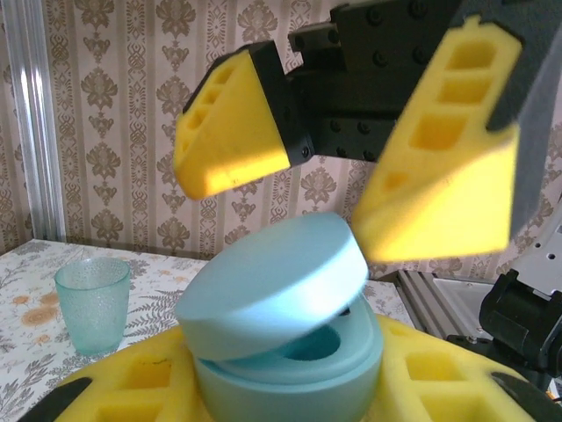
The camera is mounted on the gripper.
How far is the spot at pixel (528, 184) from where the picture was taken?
roughly 8.2cm

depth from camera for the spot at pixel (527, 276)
roughly 35.3cm

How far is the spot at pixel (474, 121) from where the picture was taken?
roughly 7.3cm

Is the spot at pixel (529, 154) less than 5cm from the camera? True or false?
false

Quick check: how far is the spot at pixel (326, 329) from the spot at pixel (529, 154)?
roughly 6.0cm

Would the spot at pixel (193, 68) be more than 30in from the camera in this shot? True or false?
false

